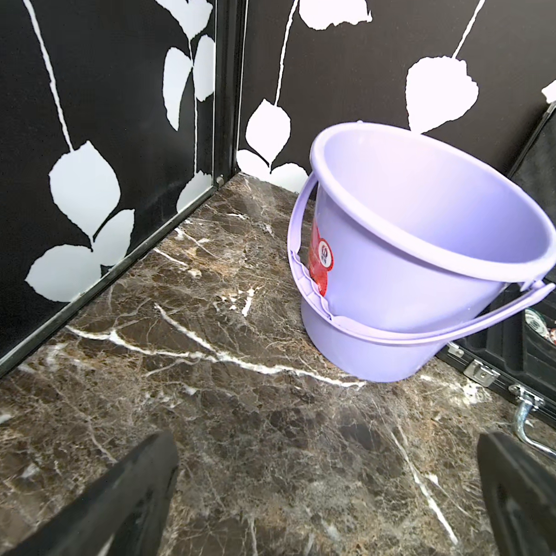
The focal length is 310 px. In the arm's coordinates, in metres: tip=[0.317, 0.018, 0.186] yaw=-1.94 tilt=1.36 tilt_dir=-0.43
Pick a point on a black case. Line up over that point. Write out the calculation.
Black case: pixel (501, 363)
Going straight down, the gripper lands: below the picture
Gap right in the picture ≈ 0.228 m
Gap up in the picture ≈ 0.153 m
Picture right, in the arm's axes = (cos(yaw), sin(yaw)) = (cos(-1.94), sin(-1.94)) = (-0.361, -0.933)
Picture up, in the arm's axes = (-sin(yaw), cos(yaw)) = (0.933, -0.361)
Move = gap right × picture right + gap up × picture up = 0.228 × (-0.361, -0.933) + 0.153 × (0.933, -0.361) = (0.060, -0.268) m
Goal = tip + move = (0.317, 0.018) + (0.060, -0.268) = (0.377, -0.250) m
Distance to move = √(0.060² + (-0.268)²) = 0.275 m
Already lined up (within 0.02 m)? 0.275 ≥ 0.02, so no
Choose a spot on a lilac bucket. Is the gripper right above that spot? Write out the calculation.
Lilac bucket: pixel (430, 232)
Going straight down, the gripper lands: below the picture
Gap right in the picture ≈ 0.142 m
Gap up in the picture ≈ 0.257 m
Picture right, in the arm's axes = (cos(yaw), sin(yaw)) = (cos(-1.94), sin(-1.94)) = (-0.361, -0.933)
Picture up, in the arm's axes = (-sin(yaw), cos(yaw)) = (0.933, -0.361)
Move = gap right × picture right + gap up × picture up = 0.142 × (-0.361, -0.933) + 0.257 × (0.933, -0.361) = (0.189, -0.225) m
Goal = tip + move = (0.317, 0.018) + (0.189, -0.225) = (0.506, -0.207) m
Distance to move = √(0.189² + (-0.225)²) = 0.294 m
Lined up (within 0.02 m)? 0.294 ≥ 0.02, so no
